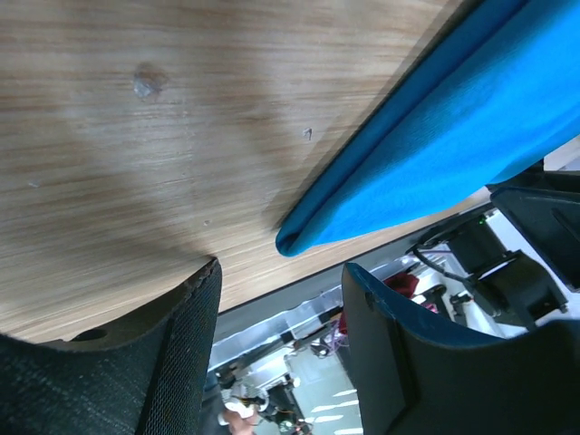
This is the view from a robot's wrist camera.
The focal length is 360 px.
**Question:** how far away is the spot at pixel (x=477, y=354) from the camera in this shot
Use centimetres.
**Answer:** Close to 4.7 centimetres.

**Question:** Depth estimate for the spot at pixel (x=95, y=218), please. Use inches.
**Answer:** Roughly 3.2 inches from the viewpoint.

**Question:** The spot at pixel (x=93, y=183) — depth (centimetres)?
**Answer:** It's roughly 6.9 centimetres from the lens.

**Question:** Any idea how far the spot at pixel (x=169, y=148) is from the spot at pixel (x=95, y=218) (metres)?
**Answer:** Straight line: 0.026 metres.

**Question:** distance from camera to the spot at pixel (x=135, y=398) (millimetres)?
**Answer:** Somewhere near 63 millimetres.

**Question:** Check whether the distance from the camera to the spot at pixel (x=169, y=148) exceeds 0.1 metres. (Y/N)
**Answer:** N

